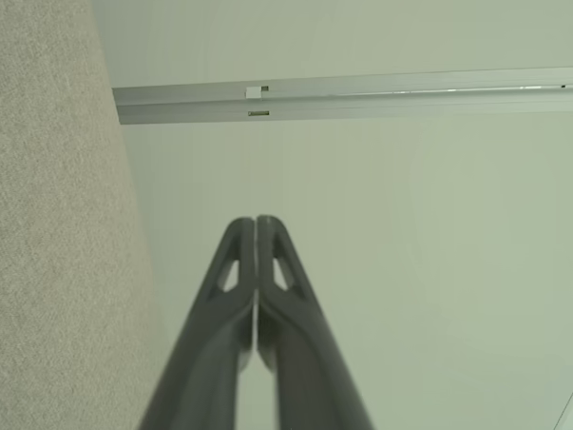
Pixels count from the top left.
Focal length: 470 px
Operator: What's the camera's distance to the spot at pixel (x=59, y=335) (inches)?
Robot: Its depth is about 10.9 inches.
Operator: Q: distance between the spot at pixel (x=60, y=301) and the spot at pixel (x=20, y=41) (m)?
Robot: I'd say 0.155 metres.
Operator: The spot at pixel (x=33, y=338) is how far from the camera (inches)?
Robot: It's about 9.8 inches away.
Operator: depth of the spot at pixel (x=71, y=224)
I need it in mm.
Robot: It's about 294 millimetres away.
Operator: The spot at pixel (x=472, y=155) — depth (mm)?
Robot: 703 millimetres from the camera.
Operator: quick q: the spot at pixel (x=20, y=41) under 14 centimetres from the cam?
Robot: No.
